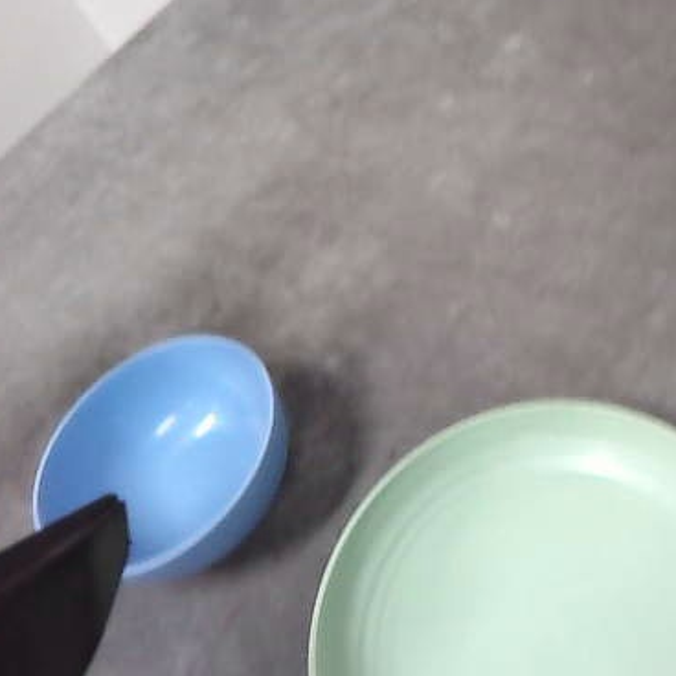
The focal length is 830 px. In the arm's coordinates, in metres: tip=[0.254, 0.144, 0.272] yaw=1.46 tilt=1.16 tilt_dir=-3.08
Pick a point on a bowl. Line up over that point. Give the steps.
Bowl: pixel (171, 449)
Spot straight below the gripper: below the picture
Gap right in the picture ≈ -0.244 m
Gap up in the picture ≈ 0.209 m
Picture right, in the arm's axes = (cos(yaw), sin(yaw)) = (cos(1.46), sin(1.46)) = (0.111, 0.994)
Picture up, in the arm's axes = (-sin(yaw), cos(yaw)) = (-0.994, 0.111)
Move = gap right × picture right + gap up × picture up = -0.244 × (0.111, 0.994) + 0.209 × (-0.994, 0.111) = (-0.235, -0.219) m
Target = tip + move = (0.254, 0.144) + (-0.235, -0.219) = (0.019, -0.075) m
Length of the move = √((-0.235)² + (-0.219)²) = 0.321 m
Lined up before moving (within 0.02 m)? 0.321 ≥ 0.02, so no
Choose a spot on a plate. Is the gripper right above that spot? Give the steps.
Plate: pixel (546, 590)
Spot straight below the gripper: below the picture
Gap right in the picture ≈ -0.036 m
Gap up in the picture ≈ 0.099 m
Picture right, in the arm's axes = (cos(yaw), sin(yaw)) = (cos(1.46), sin(1.46)) = (0.111, 0.994)
Picture up, in the arm's axes = (-sin(yaw), cos(yaw)) = (-0.994, 0.111)
Move = gap right × picture right + gap up × picture up = -0.036 × (0.111, 0.994) + 0.099 × (-0.994, 0.111) = (-0.102, -0.025) m
Target = tip + move = (0.254, 0.144) + (-0.102, -0.025) = (0.152, 0.119) m
Length of the move = √((-0.102)² + (-0.025)²) = 0.105 m
Lined up (within 0.02 m)? 0.105 ≥ 0.02, so no
